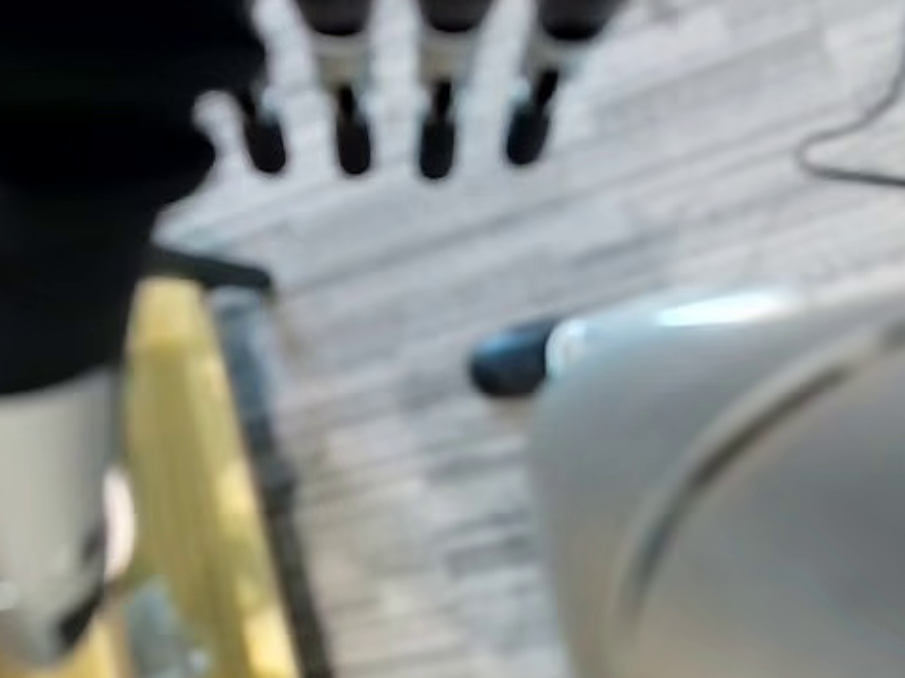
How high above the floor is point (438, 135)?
44.6 centimeters
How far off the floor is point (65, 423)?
52.6 centimeters
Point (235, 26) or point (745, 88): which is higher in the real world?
point (235, 26)
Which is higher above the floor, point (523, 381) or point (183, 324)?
point (183, 324)
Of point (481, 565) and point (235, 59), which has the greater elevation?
point (235, 59)
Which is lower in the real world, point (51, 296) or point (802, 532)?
point (802, 532)
